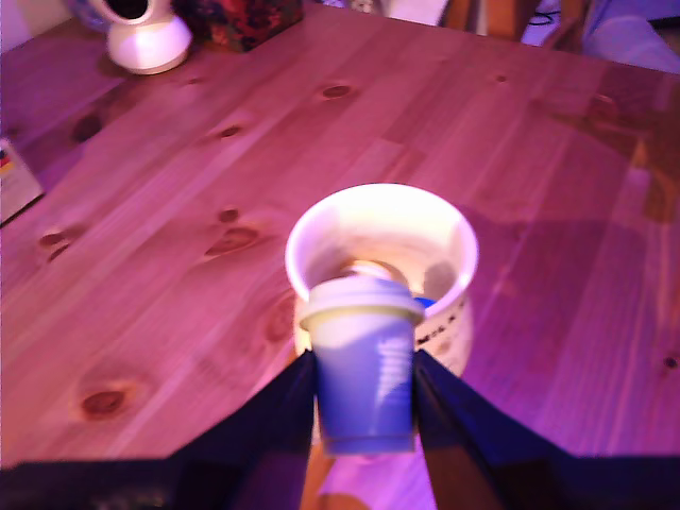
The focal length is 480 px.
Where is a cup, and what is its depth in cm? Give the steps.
Position in the image: (359, 319)
Opposite edges: (360, 275), (366, 454)
Size in the image = sqrt((366 - 360)^2 + (454 - 275)^2) = 179 px
Real size: about 4.2 cm
Depth = focal length * real size / size in the image = 480 * 4.2 / 179 = 11.3 cm
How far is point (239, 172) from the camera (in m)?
0.375
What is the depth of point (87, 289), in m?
0.310
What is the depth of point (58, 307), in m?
0.302
